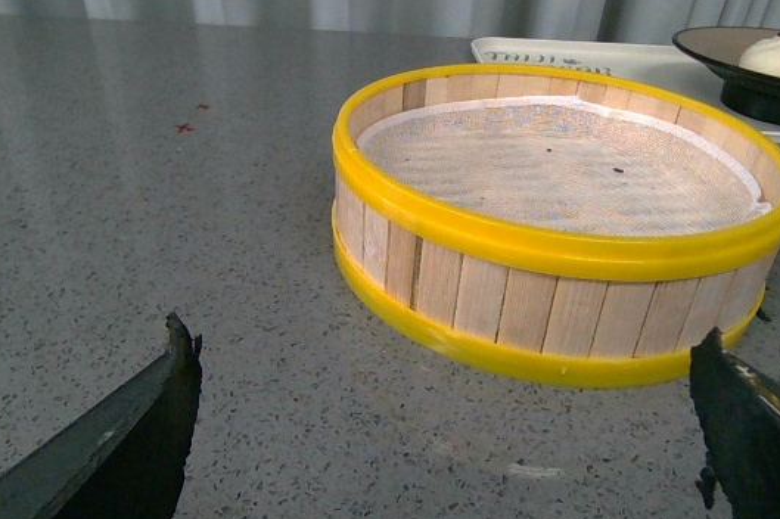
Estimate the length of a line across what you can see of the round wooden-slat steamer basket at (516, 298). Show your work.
Physical span: about 18.2 cm
Edge pixels: (336, 196), (775, 256)
Apparent span = sqrt((775 - 336)^2 + (256 - 196)^2) = 443 px
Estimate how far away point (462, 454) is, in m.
0.203
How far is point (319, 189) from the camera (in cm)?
36.7
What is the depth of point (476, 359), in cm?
23.6
